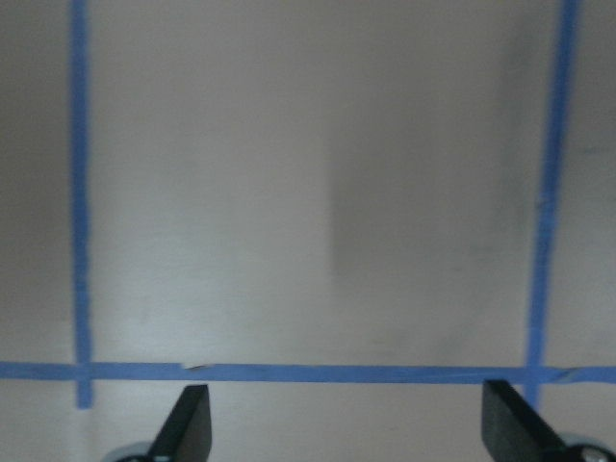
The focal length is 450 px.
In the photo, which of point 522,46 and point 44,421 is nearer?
point 522,46

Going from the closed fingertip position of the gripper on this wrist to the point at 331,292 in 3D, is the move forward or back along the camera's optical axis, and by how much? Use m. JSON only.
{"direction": "forward", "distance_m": 0.099}

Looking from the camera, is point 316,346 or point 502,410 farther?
point 316,346

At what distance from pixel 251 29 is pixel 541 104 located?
0.543 ft

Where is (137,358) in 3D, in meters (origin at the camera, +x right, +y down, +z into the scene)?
(-0.102, 0.075, 0.265)

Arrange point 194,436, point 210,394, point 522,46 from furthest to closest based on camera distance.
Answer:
point 210,394, point 522,46, point 194,436

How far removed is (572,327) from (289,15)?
241 millimetres

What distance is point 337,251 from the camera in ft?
0.844

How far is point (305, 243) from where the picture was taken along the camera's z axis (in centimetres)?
25.7

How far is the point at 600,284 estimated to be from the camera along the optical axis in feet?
0.849

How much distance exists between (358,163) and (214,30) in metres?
0.108

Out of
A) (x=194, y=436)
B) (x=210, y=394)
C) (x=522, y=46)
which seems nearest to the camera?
(x=194, y=436)

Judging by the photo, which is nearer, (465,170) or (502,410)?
(502,410)

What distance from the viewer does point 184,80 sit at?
0.248 meters

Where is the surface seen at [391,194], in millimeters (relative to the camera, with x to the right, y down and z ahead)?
(46, -21, 254)

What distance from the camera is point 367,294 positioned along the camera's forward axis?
0.260m

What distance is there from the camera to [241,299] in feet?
0.855

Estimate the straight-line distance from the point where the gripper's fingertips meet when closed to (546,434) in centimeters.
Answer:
6.8

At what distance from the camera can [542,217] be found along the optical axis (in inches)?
10.03

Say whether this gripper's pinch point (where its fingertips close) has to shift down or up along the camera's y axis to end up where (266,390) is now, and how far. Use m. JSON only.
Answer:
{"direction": "down", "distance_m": 0.037}

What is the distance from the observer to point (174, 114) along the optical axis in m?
0.250

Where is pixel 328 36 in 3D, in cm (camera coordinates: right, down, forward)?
(1.0, -10.7, 24.6)

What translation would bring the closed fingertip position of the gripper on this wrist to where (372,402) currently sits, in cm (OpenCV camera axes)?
(2.5, 4.5, 10.7)

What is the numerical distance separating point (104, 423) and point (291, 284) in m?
0.142

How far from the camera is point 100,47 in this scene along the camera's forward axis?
246 millimetres

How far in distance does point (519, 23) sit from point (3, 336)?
345mm

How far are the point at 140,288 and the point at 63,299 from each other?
0.151 ft
